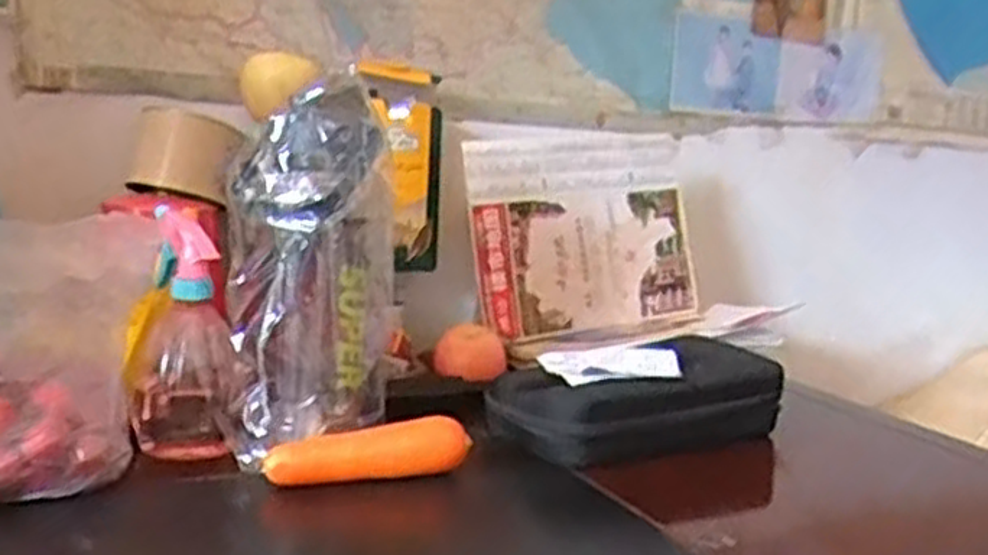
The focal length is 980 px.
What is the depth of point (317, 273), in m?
0.720
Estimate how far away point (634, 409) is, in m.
0.861
